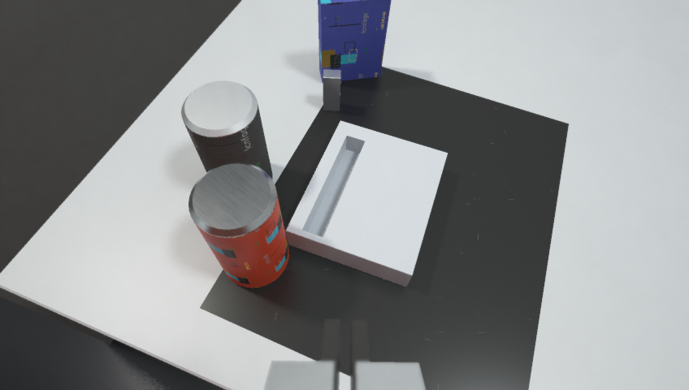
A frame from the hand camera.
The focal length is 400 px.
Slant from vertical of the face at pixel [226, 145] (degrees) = 0°
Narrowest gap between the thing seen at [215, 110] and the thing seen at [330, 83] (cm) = 11 cm
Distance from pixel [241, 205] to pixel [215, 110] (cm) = 10 cm
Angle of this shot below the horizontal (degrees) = 59°
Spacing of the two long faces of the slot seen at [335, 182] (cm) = 2 cm
